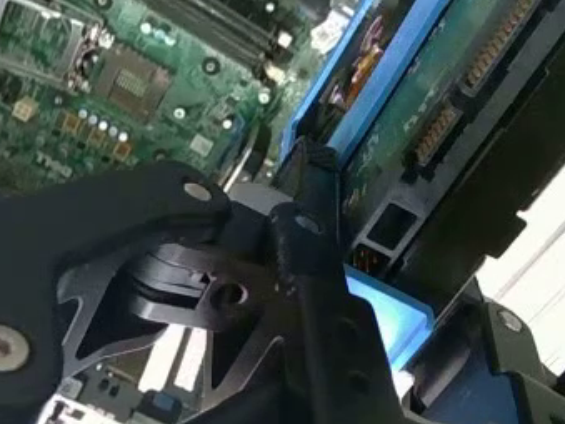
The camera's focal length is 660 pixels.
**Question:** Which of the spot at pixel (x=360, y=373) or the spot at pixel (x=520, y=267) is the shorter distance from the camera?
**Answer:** The spot at pixel (x=360, y=373).

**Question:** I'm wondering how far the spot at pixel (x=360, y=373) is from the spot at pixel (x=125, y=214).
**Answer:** About 4.0 centimetres.

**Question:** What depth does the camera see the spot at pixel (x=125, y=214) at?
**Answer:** About 9.6 centimetres.

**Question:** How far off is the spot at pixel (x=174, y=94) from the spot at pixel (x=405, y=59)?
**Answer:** About 32.0 centimetres.

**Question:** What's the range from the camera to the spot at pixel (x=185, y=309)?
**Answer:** About 11.4 centimetres.

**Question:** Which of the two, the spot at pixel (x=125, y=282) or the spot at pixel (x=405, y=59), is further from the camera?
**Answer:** The spot at pixel (x=405, y=59).

